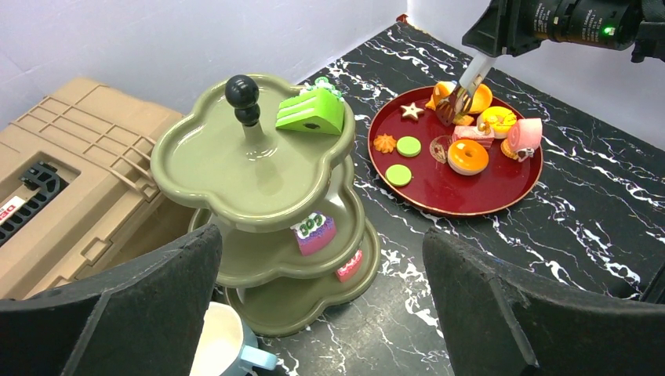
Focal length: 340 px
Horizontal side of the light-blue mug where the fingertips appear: right
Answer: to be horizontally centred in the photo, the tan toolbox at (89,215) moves right.
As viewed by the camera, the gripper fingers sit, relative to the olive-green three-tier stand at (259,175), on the right.
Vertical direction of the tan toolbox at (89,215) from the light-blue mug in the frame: up
